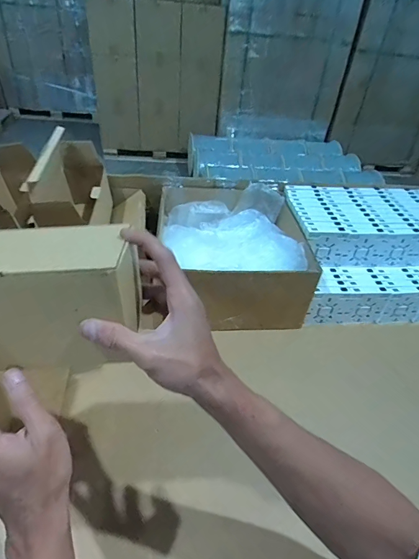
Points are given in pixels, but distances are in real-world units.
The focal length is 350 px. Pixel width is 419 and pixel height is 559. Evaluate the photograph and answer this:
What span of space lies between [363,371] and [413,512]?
44.3 centimetres

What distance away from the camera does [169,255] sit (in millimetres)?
317

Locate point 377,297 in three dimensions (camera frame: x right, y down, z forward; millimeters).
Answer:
(345, 36, 726)

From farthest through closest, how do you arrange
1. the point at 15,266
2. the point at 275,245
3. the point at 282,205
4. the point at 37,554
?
the point at 282,205
the point at 275,245
the point at 15,266
the point at 37,554

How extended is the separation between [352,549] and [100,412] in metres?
0.38

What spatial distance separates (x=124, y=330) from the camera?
291 mm

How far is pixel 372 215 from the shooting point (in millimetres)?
793

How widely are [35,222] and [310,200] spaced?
22.83 inches

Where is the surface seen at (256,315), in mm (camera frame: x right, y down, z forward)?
(95, 72, 715)

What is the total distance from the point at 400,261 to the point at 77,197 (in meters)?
0.74

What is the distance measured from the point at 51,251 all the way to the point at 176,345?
16.7 cm

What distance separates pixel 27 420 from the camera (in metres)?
0.29

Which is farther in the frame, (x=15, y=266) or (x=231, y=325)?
(x=231, y=325)

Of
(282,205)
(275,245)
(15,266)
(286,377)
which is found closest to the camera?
(15,266)

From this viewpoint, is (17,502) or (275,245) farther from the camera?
(275,245)

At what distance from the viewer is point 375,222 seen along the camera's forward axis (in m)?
0.77

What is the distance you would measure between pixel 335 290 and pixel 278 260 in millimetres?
134

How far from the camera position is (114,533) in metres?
0.43

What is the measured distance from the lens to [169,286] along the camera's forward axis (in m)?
0.32

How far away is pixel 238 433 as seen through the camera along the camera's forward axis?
31.9 cm

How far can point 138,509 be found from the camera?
448mm

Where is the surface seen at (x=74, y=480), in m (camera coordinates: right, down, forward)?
(-0.180, 0.268, 0.472)

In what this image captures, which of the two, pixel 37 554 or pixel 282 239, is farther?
pixel 282 239
